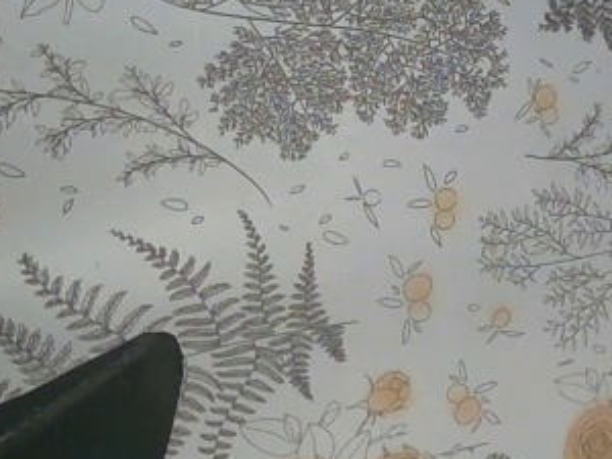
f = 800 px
Estimate the camera's range to the spot at [443, 15]. Report lengths in mm.
=> 303 millimetres
What's the range from the camera to the spot at [325, 170]? Report lengths in mm.
=> 297 millimetres
What depth does the camera see the spot at [29, 329] at? Report lengths in mm.
=> 273 millimetres
How far is the spot at [443, 15] away from the spot at [406, 88]? Report lengths in mm.
=> 32 millimetres
How far from the camera would you say the spot at [205, 290] is? Report lengths in mm.
=> 290 millimetres
Find the distance between the spot at [406, 88] and the camera. Report lengths in mm.
=> 303 millimetres
